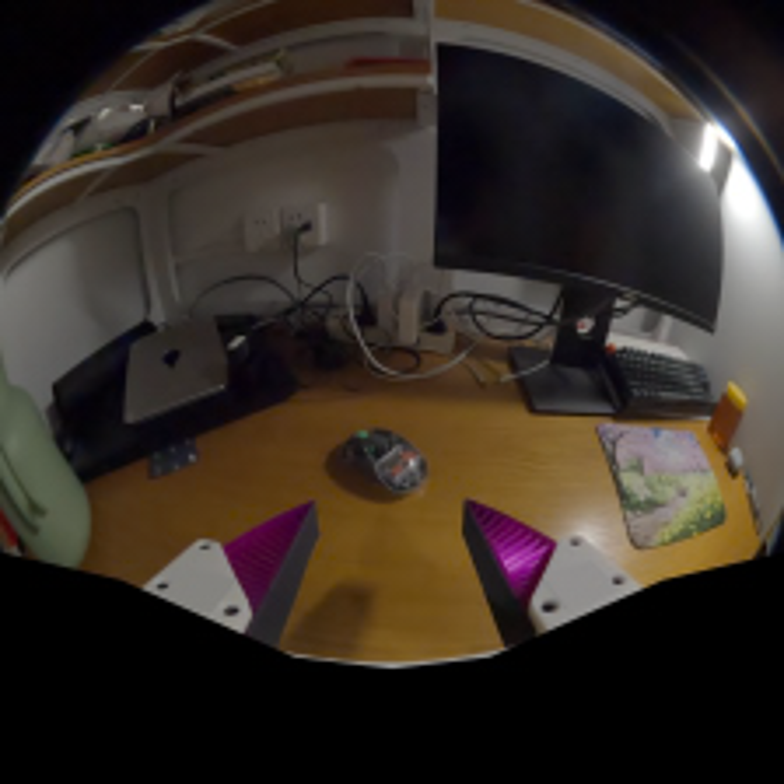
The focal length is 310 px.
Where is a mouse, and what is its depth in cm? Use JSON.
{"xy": [386, 460], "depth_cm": 29.5}
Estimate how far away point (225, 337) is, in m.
0.514
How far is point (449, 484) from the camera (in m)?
0.306
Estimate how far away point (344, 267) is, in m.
0.576
